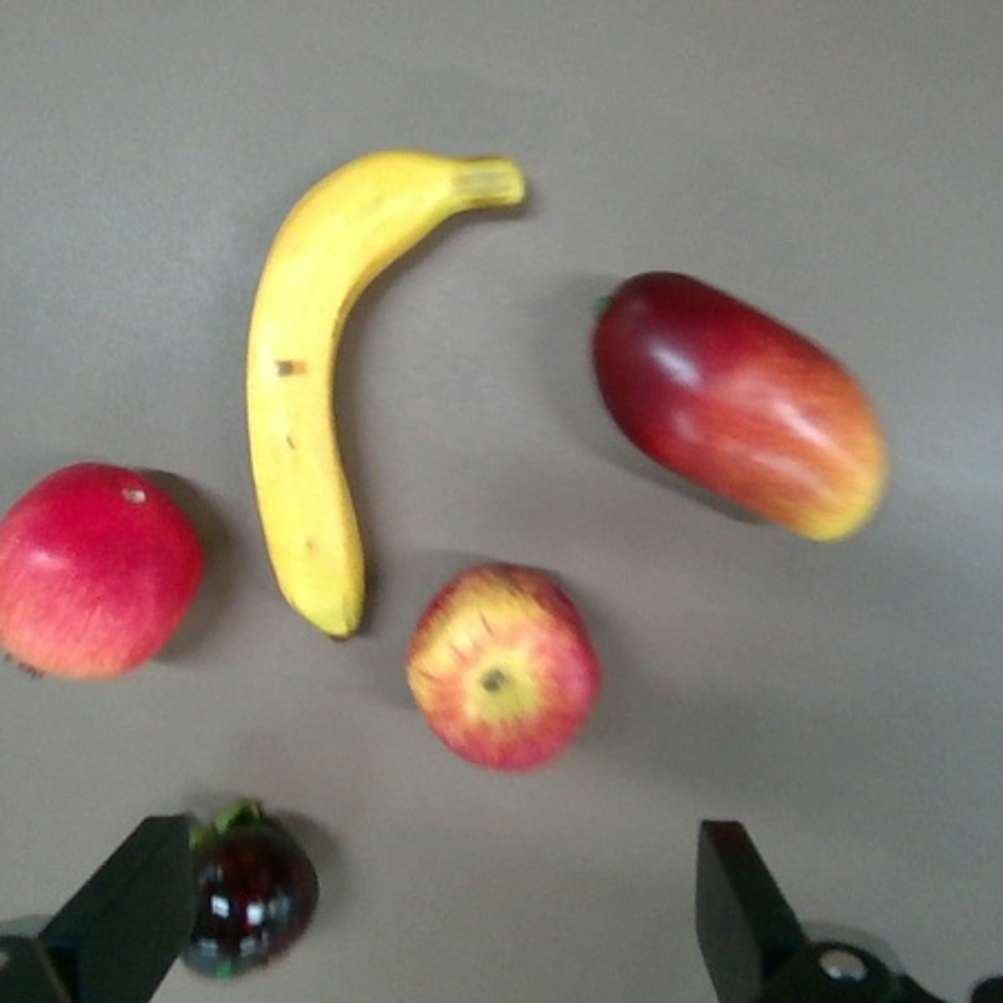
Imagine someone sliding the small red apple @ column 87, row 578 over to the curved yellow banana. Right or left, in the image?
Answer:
Right.
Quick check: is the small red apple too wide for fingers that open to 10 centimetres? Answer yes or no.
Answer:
No.
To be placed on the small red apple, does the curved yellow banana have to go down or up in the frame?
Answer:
Down.
